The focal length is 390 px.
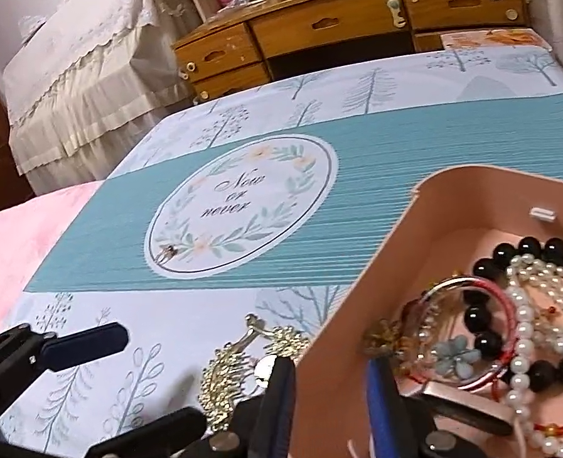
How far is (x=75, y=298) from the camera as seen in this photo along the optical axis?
36.3 cm

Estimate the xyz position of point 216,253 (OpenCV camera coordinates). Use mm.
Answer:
(-53, 19, 309)

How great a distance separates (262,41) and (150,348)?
1.151 metres

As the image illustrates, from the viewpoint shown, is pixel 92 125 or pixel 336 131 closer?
pixel 336 131

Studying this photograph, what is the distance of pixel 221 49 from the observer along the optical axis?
4.052ft

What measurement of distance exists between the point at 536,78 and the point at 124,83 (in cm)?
143.1

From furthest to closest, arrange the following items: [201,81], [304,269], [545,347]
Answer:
1. [201,81]
2. [304,269]
3. [545,347]

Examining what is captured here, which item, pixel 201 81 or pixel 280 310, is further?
pixel 201 81

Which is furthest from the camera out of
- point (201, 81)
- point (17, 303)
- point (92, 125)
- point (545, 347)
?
point (92, 125)

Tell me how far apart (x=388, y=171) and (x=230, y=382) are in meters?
0.201

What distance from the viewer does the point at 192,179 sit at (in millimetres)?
436

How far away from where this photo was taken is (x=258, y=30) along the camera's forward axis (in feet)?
3.757

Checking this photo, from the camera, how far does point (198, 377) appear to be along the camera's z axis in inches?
8.77

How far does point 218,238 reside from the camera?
323 mm

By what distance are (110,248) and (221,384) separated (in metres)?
0.258

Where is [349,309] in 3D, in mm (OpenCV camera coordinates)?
(30, 35, 165)

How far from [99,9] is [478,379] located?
5.982ft

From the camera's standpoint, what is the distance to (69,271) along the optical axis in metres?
0.413

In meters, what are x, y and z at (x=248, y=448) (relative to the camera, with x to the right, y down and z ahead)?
(-0.008, 0.047, 0.074)

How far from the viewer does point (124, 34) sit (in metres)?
1.316

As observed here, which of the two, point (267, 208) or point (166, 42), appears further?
point (166, 42)

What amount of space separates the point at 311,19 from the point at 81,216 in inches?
35.29

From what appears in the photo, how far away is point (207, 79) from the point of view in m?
1.336
